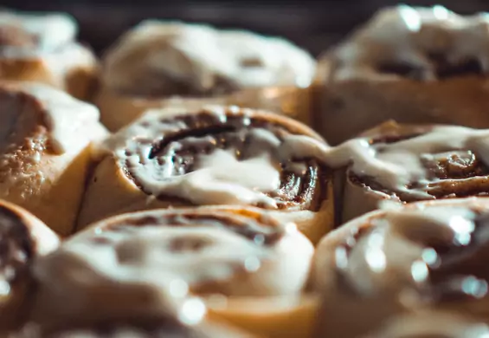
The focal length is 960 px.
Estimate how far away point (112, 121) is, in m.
0.363
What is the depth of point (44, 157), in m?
0.306
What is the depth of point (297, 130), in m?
0.324
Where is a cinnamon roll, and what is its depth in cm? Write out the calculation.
Pixel: (214, 166)
Endpoints: (98, 165), (328, 170)
Size in pixels = √((328 − 98)² + (170 − 165)²) = 230 px
Actual size ≈ 7.3 cm
Distance from the camera = focal length × actual size / size in pixels = 960 × 7.3 / 230 = 30.5 cm
